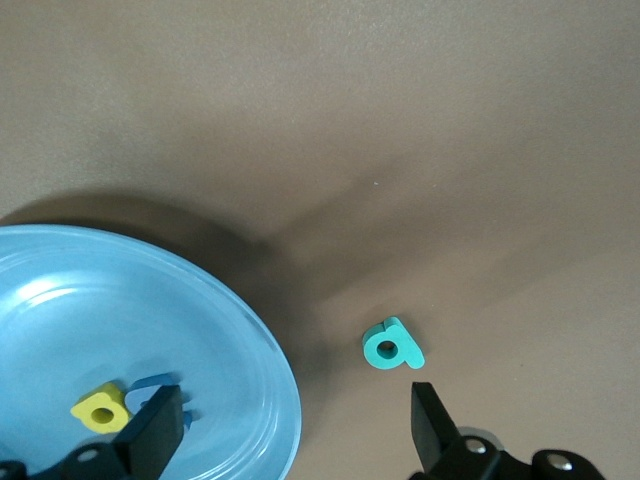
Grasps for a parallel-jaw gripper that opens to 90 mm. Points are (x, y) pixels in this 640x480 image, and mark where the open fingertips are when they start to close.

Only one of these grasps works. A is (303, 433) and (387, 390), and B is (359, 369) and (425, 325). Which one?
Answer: B

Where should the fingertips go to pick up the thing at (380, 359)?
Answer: [[345, 362], [438, 333]]

